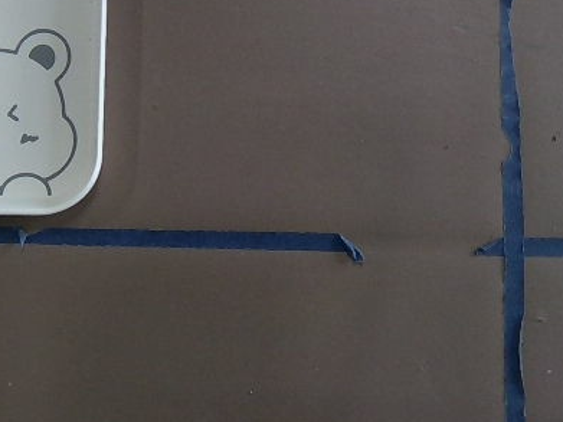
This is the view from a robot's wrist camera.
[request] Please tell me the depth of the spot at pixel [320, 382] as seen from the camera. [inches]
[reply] 14.3
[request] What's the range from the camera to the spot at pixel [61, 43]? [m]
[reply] 0.379
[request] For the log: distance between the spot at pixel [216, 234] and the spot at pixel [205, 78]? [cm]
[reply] 8.9
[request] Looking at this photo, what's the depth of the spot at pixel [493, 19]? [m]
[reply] 0.374
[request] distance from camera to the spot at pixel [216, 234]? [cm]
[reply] 37.0
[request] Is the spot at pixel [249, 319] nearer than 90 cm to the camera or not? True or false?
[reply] true
